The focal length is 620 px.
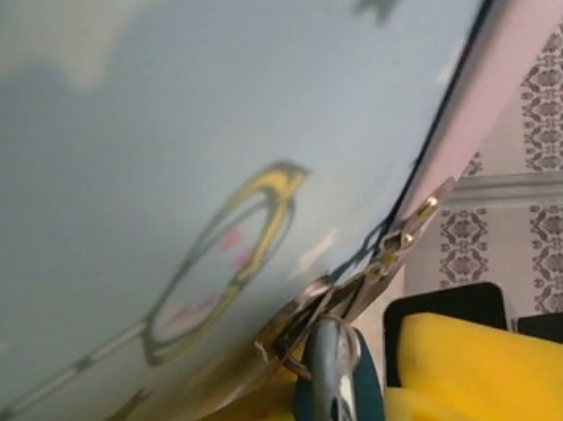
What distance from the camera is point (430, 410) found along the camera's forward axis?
0.265 ft

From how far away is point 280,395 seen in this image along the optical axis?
0.281ft

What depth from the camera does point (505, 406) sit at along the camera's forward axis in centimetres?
9.3

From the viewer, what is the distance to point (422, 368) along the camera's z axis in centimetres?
9.6

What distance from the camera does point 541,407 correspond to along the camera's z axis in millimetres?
94

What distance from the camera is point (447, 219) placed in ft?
3.079

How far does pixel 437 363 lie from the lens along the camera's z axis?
0.096 metres

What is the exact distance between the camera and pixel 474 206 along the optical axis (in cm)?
93.2

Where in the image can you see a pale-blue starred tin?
(85, 99)

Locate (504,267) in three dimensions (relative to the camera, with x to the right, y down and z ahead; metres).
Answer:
(0.322, 0.083, 0.870)

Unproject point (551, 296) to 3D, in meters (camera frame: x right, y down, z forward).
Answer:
(0.372, 0.119, 0.824)
